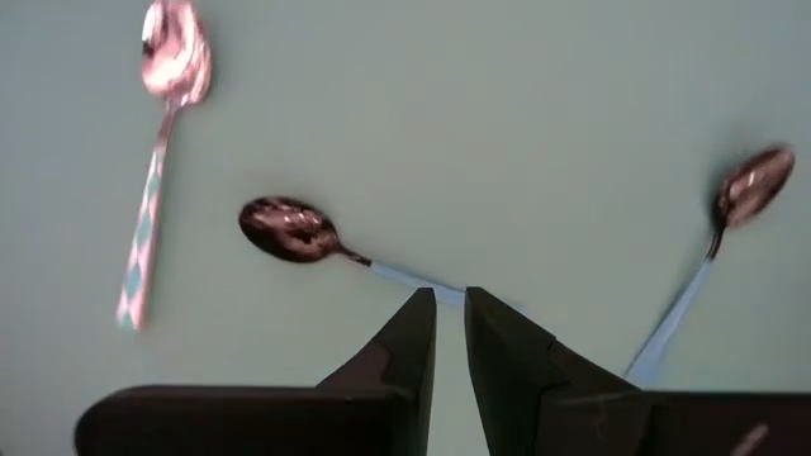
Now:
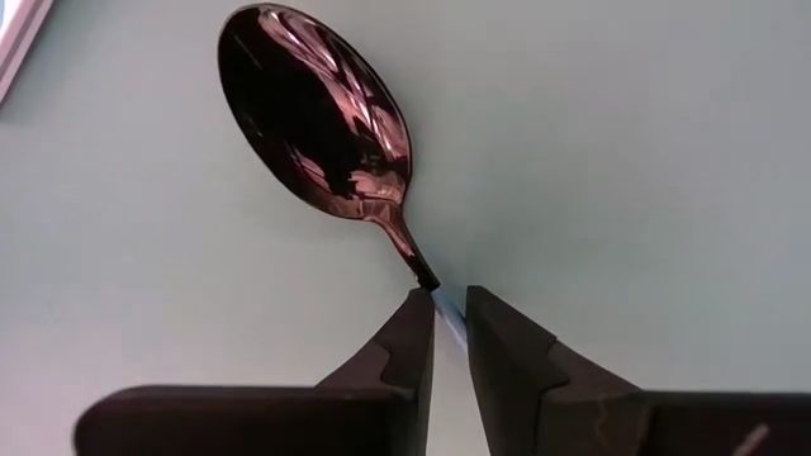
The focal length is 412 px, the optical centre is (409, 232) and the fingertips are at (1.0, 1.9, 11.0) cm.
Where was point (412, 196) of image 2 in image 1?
[340, 234]
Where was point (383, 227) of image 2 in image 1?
[341, 254]
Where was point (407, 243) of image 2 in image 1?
[358, 256]
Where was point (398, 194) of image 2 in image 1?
[334, 236]
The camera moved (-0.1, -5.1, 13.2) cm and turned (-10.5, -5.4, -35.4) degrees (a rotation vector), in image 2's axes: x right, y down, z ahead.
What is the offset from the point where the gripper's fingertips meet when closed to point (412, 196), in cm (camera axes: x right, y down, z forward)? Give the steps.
Match in image 1: (340, 234)
Lens distortion: small
Without the rotation = (340, 234) rotated by (10.5, 5.4, 35.4) degrees = (411, 133)
Shift in y = 133 − 196 = -63 px
Pixels from centre = 133 − 232 = -99 px
Depth = (focal length × move down − pixels from centre × move ahead) ÷ shift = (412 × (-5.1) − (-99) × 13.2) ÷ (-63) = (-2101.2 − (-1306.8)) ÷ (-63) = -794.4 ÷ (-63) = 12.6 cm
Right of the camera = (x − centre x) × depth ÷ focal length = (412 − 409) × 12.6 ÷ 412 = 0.1 cm
Down from the camera = (y − centre y) × depth ÷ focal length = (196 − 232) × 12.6 ÷ 412 = -1.1 cm
Offset = (right, down, depth) − fingertips = (0.1, -1.1, 12.6) − (1.0, 1.9, 11.0) = (-0.9, -3.0, 1.6) cm
Between the fingers? no
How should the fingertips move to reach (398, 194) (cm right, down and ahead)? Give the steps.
Match in image 1: (334, 236)
Lens distortion: small
Without the rotation = (334, 236) rotated by (10.5, 5.4, 35.4) degrees = (404, 131)
Shift in y = 131 − 194 = -63 px
Pixels from centre = 131 − 232 = -101 px
Depth = (focal length × move down − pixels from centre × move ahead) ÷ shift = (412 × (-5.1) − (-101) × 13.2) ÷ (-63) = (-2101.2 − (-1333.2)) ÷ (-63) = -768 ÷ (-63) = 12.2 cm
Right of the camera = (x − centre x) × depth ÷ focal length = (398 − 409) × 12.2 ÷ 412 = -0.3 cm
Down from the camera = (y − centre y) × depth ÷ focal length = (194 − 232) × 12.2 ÷ 412 = -1.1 cm
Offset = (right, down, depth) − fingertips = (-0.3, -1.1, 12.2) − (1.0, 1.9, 11.0) = (-1.3, -3.0, 1.2) cm
Between the fingers? no
